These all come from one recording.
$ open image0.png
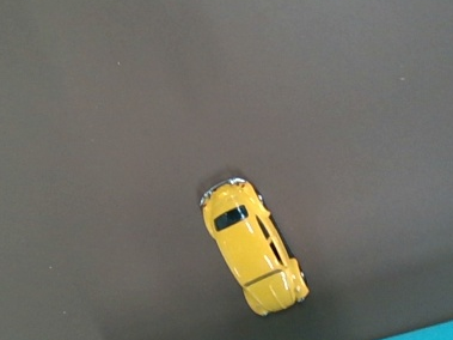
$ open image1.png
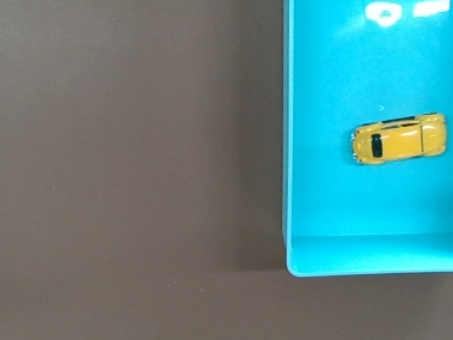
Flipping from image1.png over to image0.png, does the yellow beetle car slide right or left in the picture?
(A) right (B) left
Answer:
B
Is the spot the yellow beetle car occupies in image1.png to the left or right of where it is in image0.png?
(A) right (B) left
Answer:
A
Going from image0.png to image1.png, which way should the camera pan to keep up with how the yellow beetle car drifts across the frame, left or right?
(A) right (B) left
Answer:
A
